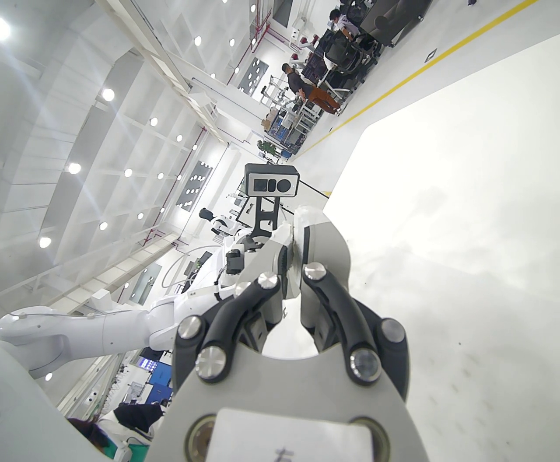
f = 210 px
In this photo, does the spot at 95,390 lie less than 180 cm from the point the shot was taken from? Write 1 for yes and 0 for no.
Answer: 0
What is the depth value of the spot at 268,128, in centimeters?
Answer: 562.1 cm.
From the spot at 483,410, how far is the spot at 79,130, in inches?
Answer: 184.5 in.
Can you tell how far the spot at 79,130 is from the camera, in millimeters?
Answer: 2983 mm.
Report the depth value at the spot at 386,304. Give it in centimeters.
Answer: 29.0 cm.
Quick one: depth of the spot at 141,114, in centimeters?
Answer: 413.8 cm.
